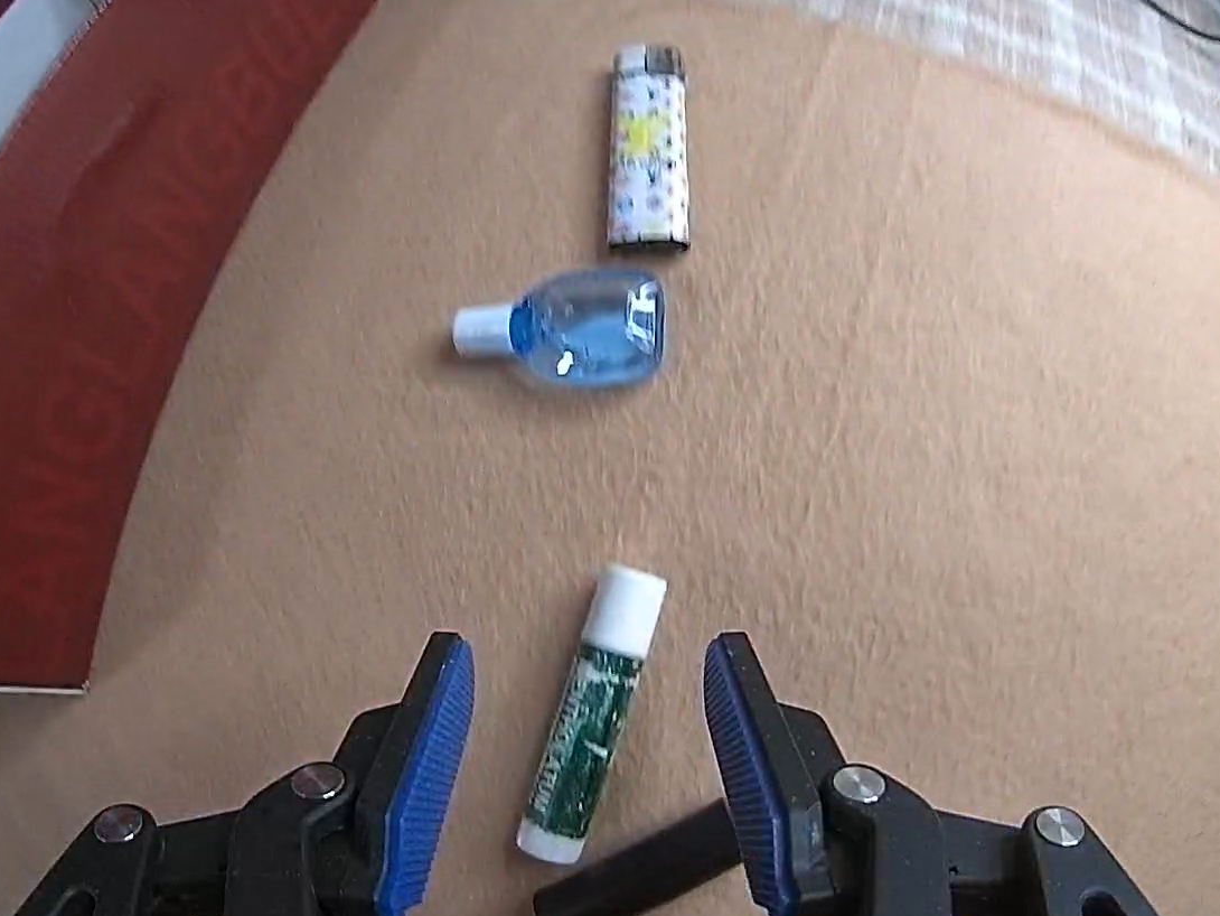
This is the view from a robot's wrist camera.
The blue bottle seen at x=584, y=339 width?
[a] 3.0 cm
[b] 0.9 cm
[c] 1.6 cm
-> a
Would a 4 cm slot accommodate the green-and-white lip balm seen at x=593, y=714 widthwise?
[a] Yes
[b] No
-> a
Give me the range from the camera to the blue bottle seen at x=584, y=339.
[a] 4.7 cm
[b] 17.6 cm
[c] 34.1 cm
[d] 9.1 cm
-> b
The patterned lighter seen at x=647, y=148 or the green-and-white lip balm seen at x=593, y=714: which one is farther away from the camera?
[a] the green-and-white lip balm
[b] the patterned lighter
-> b
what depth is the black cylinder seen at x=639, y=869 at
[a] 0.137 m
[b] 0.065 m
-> a
